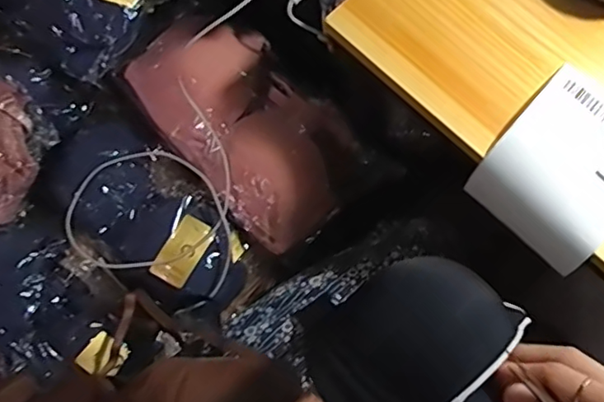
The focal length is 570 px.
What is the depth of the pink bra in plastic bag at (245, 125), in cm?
60.4
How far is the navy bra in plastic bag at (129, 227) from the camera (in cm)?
60.5
